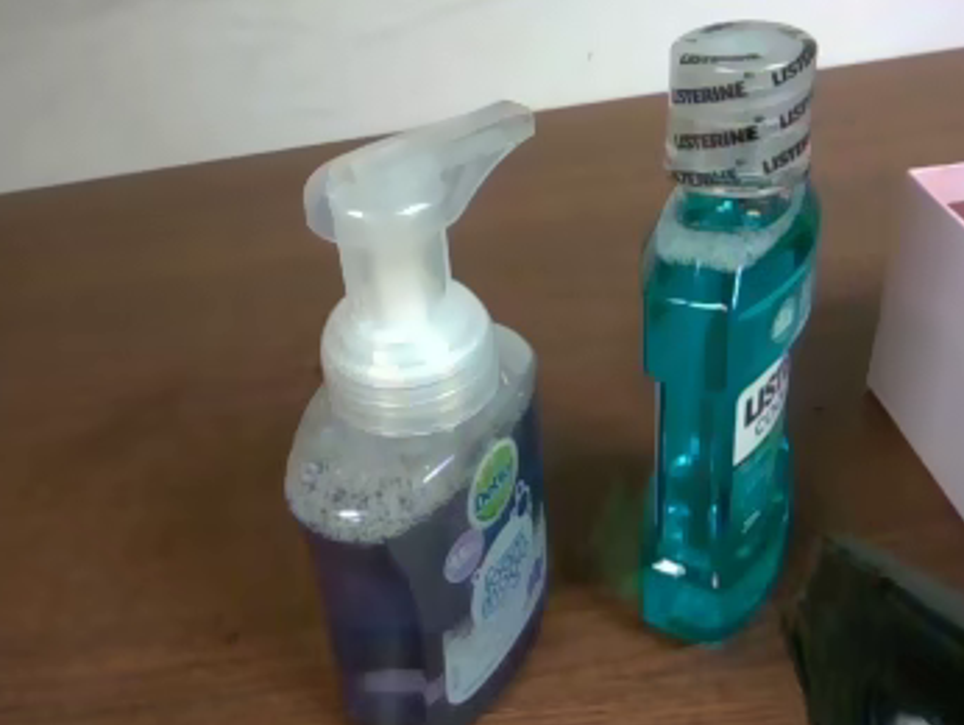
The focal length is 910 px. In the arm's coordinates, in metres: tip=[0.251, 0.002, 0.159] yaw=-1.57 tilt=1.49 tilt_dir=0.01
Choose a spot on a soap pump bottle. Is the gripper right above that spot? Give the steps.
Soap pump bottle: pixel (422, 492)
Going straight down, the gripper lands: below the image
Gap right in the image ≈ 0.002 m
Gap up in the image ≈ 0.084 m
Image right, in the arm's axes = (cos(yaw), sin(yaw)) = (cos(-1.57), sin(-1.57)) = (0.001, -1.000)
Image up, in the arm's axes = (-sin(yaw), cos(yaw)) = (1.000, 0.001)
Move = gap right × image right + gap up × image up = 0.002 × (0.001, -1.000) + 0.084 × (1.000, 0.001) = (0.084, -0.002) m
New position = tip + move = (0.251, 0.002) + (0.084, -0.002) = (0.335, 0.000) m
Length of the move = √(0.084² + (-0.002)²) = 0.084 m
Lined up (within 0.02 m)? 0.084 ≥ 0.02, so no
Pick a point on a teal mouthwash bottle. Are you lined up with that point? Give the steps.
Teal mouthwash bottle: pixel (731, 366)
Going straight down, the gripper lands: below the image
Gap right in the image ≈ 0.077 m
Gap up in the image ≈ 0.105 m
Image right, in the arm's axes = (cos(yaw), sin(yaw)) = (cos(-1.57), sin(-1.57)) = (0.001, -1.000)
Image up, in the arm's axes = (-sin(yaw), cos(yaw)) = (1.000, 0.001)
Move = gap right × image right + gap up × image up = 0.077 × (0.001, -1.000) + 0.105 × (1.000, 0.001) = (0.105, -0.077) m
New position = tip + move = (0.251, 0.002) + (0.105, -0.077) = (0.356, -0.075) m
Length of the move = √(0.105² + (-0.077)²) = 0.130 m
Lined up (within 0.02 m)? 0.130 ≥ 0.02, so no
